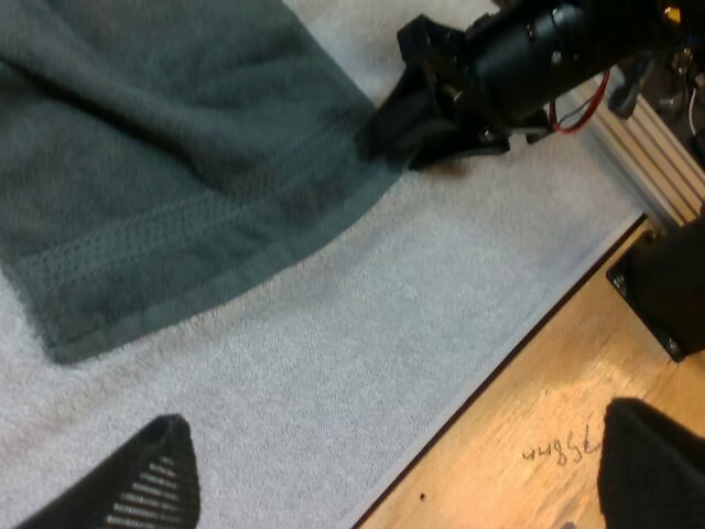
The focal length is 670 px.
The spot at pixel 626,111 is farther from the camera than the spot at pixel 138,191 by 7.0 inches.
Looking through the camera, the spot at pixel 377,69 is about 19.5 inches away.
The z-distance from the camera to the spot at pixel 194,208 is 15.6 inches.
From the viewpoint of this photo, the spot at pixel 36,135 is 14.7 inches away.
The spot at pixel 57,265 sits 13.9 inches from the camera.
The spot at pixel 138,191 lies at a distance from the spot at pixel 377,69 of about 8.1 inches.
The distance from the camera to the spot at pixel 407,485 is 15.4 inches.
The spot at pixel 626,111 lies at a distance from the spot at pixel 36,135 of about 17.6 inches.
